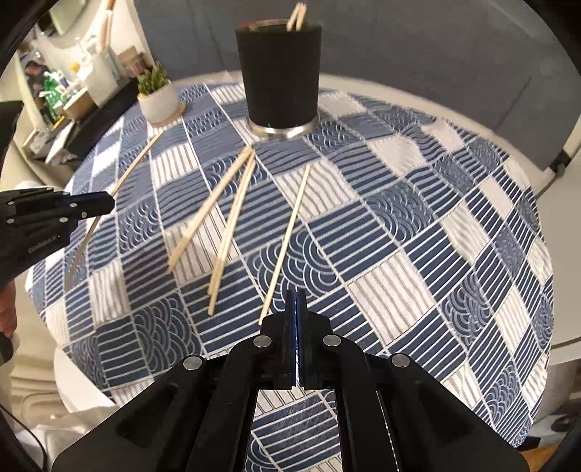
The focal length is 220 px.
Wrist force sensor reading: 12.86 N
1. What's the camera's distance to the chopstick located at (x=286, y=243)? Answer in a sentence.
The chopstick located at (x=286, y=243) has a depth from the camera of 22.4 centimetres.
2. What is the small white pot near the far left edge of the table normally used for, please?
Holding a plant
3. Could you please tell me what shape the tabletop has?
The tabletop is rounded.
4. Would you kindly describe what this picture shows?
A black robotic gripper is in front of a table with a blue and white patterned covering, on which there are thin wooden sticks, a black container and a small potted plant.
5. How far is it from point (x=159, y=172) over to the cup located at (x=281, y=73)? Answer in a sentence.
The straight-line distance between point (x=159, y=172) and the cup located at (x=281, y=73) is 21.9 centimetres.
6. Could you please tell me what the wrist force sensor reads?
The wrist force sensor reads 12.86 N.
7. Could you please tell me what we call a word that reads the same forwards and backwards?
It is called a palindrome.
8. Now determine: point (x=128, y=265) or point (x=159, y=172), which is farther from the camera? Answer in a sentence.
Checking point (x=128, y=265) against point (x=159, y=172), the farther from the camera turns out to be point (x=159, y=172).
